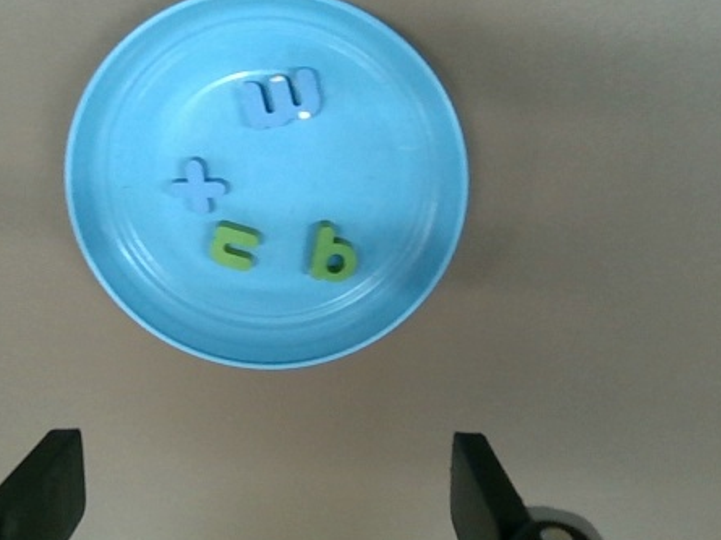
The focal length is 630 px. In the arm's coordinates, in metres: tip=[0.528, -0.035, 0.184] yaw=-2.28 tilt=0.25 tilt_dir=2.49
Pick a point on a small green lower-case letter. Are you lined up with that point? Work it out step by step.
Small green lower-case letter: pixel (234, 239)
Where the gripper would land: (281, 228)
Offset right in the picture ≈ -0.026 m
Offset up in the picture ≈ -0.004 m
Picture right, in the arm's axes = (cos(yaw), sin(yaw)) = (cos(-2.28), sin(-2.28)) = (-0.651, -0.759)
Picture up, in the arm's axes = (-sin(yaw), cos(yaw)) = (0.759, -0.651)
Move = offset right × picture right + offset up × picture up = -0.026 × (-0.651, -0.759) + (-0.004) × (0.759, -0.651) = (0.014, 0.022) m
New position = tip + move = (0.528, -0.035) + (0.014, 0.022) = (0.542, -0.013) m
Distance to move = √(0.014² + 0.022²) = 0.026 m
Lined up (within 0.02 m)? 0.026 ≥ 0.02, so no
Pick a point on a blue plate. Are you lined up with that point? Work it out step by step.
Blue plate: pixel (266, 159)
Where the gripper would land: (281, 228)
Offset right in the picture ≈ -0.006 m
Offset up in the picture ≈ 0.038 m
Picture right, in the arm's axes = (cos(yaw), sin(yaw)) = (cos(-2.28), sin(-2.28)) = (-0.651, -0.759)
Picture up, in the arm's axes = (-sin(yaw), cos(yaw)) = (0.759, -0.651)
Move = offset right × picture right + offset up × picture up = -0.006 × (-0.651, -0.759) + 0.038 × (0.759, -0.651) = (0.033, -0.020) m
New position = tip + move = (0.528, -0.035) + (0.033, -0.020) = (0.561, -0.055) m
Distance to move = √(0.033² + (-0.020)²) = 0.039 m
Lined up (within 0.02 m)? 0.039 ≥ 0.02, so no
